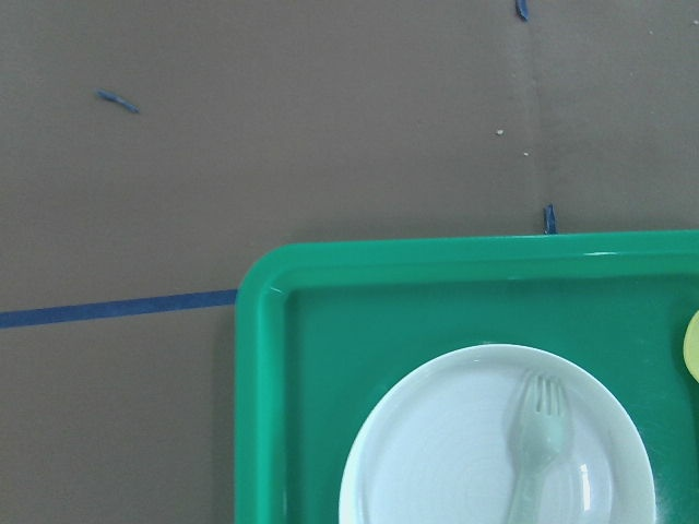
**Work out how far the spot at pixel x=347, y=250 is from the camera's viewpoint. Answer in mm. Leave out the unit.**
294

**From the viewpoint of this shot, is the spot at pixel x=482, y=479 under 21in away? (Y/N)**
Y

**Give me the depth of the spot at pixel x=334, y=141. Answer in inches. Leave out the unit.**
13.2

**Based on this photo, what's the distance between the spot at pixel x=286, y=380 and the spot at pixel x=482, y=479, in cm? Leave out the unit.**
13.2

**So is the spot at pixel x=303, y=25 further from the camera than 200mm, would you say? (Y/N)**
Y

